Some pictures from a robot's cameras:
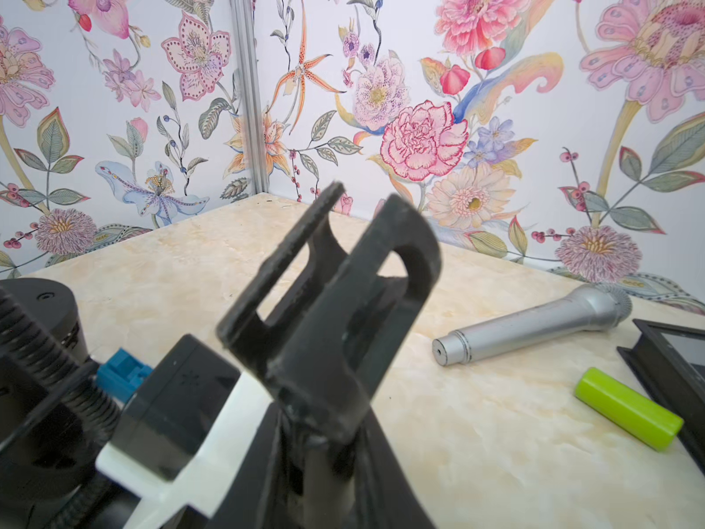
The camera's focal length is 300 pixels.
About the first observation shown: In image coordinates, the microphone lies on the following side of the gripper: right.
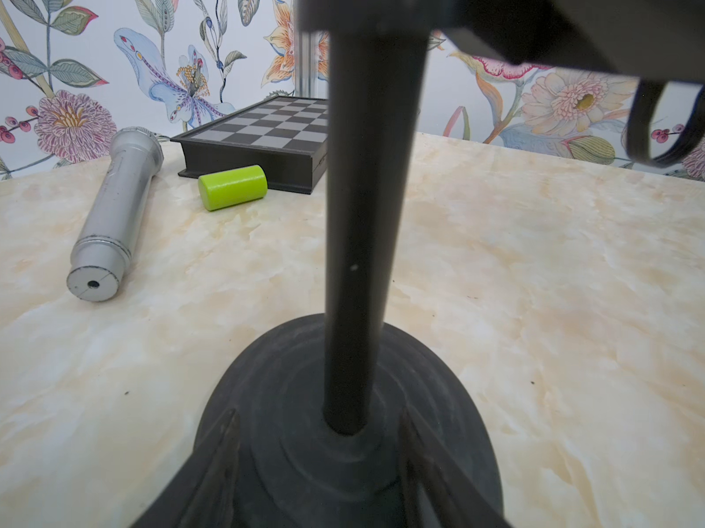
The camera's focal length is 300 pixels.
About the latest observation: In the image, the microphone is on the left.
